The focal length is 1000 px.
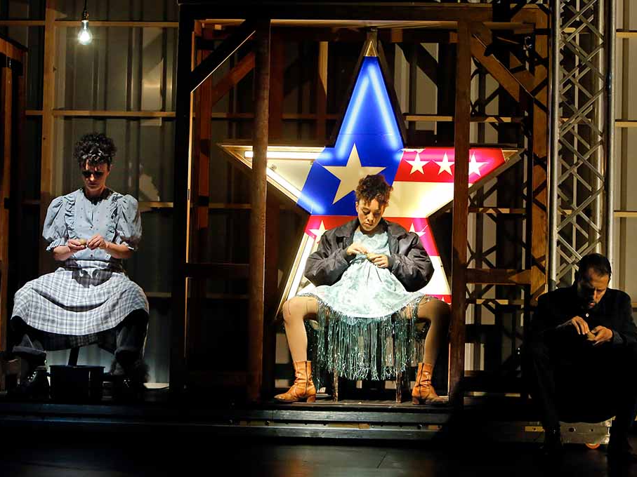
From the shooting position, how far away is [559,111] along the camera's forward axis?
751cm

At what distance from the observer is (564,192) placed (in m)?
7.64

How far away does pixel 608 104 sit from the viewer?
6.63 metres

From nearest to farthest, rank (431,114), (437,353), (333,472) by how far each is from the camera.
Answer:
(333,472)
(437,353)
(431,114)

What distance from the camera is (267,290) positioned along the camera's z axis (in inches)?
274

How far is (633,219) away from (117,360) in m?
3.95

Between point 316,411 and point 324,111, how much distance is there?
8.17 ft

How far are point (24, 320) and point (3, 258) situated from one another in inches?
38.0

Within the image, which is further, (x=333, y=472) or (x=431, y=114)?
(x=431, y=114)

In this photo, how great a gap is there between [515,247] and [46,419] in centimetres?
365

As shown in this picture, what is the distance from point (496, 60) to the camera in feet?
22.2

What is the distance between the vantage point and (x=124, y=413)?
6.41m

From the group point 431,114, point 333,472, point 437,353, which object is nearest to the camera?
point 333,472

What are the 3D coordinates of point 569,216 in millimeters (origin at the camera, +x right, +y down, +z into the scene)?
(1661, -147, 6637)

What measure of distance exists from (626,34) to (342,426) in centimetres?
370

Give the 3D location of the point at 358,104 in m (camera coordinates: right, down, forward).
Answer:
(0.28, -0.93, 6.95)

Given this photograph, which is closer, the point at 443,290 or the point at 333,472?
the point at 333,472

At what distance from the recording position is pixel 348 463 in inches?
217

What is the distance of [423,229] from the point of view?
697 centimetres

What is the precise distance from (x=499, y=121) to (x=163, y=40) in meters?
2.71

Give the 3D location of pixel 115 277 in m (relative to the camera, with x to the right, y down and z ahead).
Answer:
(-1.39, 0.27, 6.87)

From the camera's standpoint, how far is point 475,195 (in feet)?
25.2
